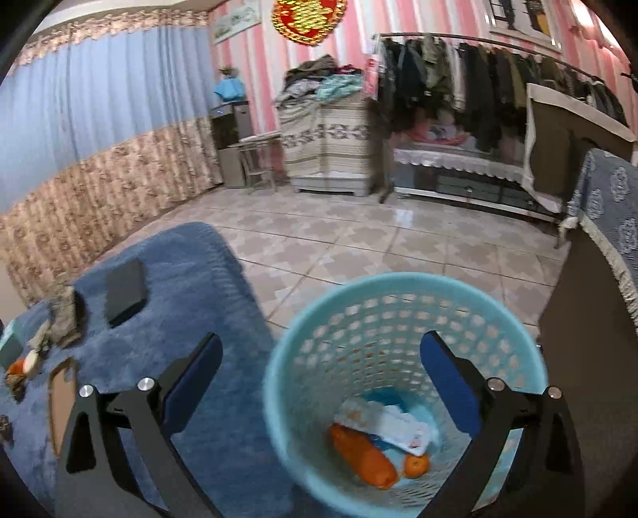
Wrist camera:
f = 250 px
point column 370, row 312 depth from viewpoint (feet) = 0.9
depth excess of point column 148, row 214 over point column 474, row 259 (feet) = 3.5
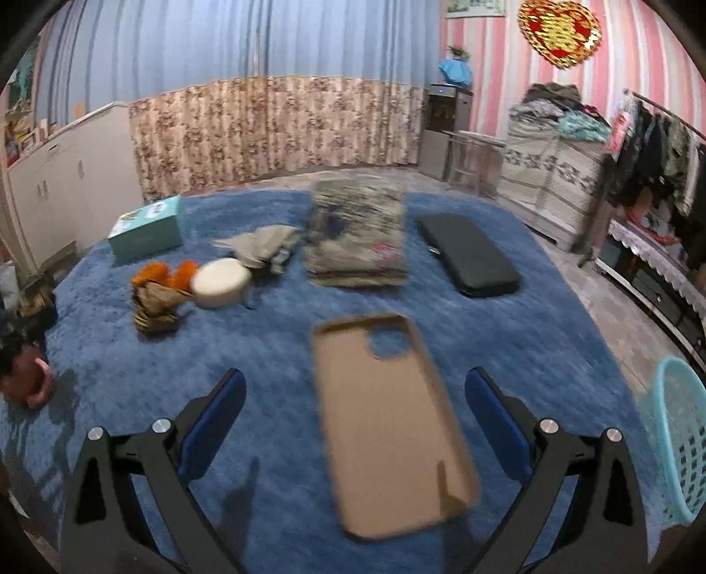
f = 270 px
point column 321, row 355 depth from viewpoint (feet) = 0.6
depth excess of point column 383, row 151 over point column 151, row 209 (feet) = 7.6
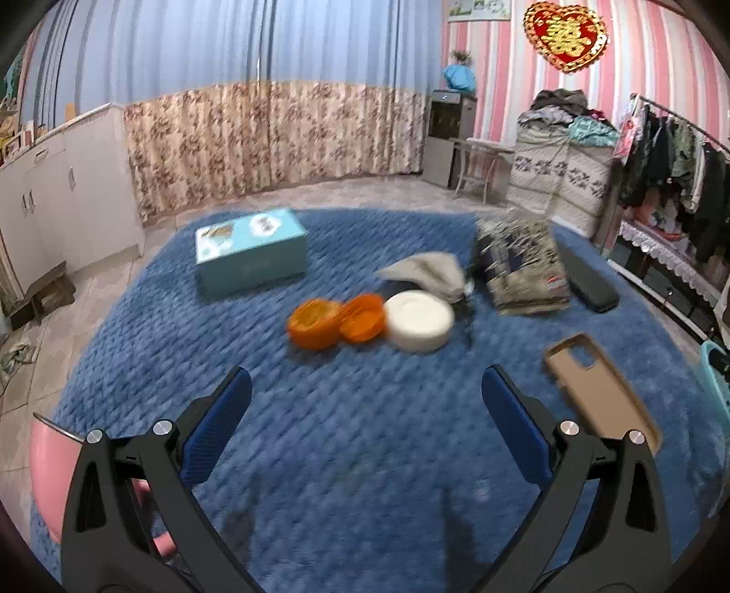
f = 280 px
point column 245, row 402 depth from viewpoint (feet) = 0.3
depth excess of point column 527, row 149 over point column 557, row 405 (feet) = 4.9
